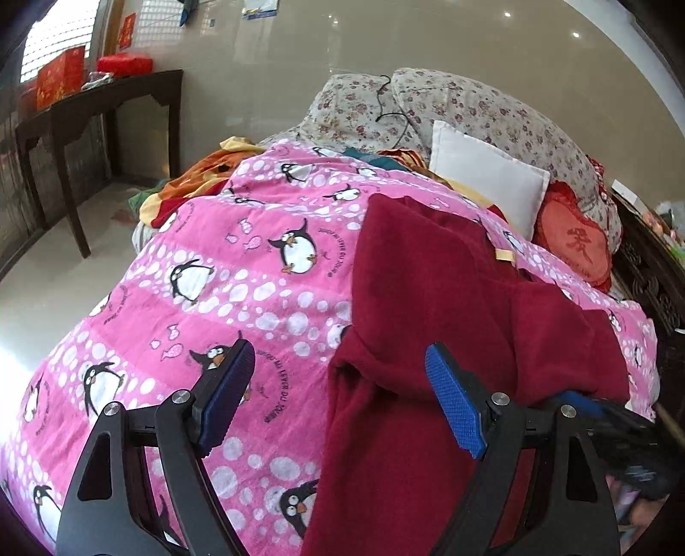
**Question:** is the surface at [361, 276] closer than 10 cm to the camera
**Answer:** No.

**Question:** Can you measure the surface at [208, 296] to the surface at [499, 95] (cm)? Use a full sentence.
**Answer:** Between the surface at [208, 296] and the surface at [499, 95], the distance is 99.5 cm.

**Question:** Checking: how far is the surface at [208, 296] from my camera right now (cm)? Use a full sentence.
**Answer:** Seen from the camera, the surface at [208, 296] lies at a depth of 22.6 cm.

